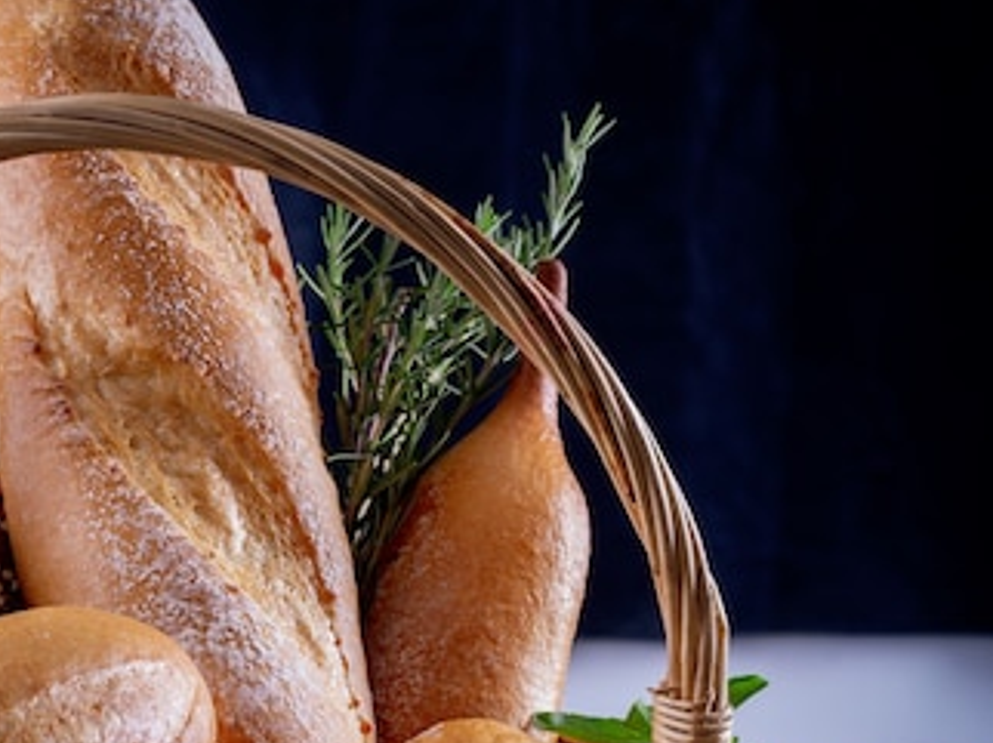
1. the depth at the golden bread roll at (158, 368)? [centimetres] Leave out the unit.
106.7
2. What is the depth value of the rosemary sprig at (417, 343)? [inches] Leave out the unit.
45.5
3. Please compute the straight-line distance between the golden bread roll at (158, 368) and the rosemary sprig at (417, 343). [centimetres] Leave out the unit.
11.9
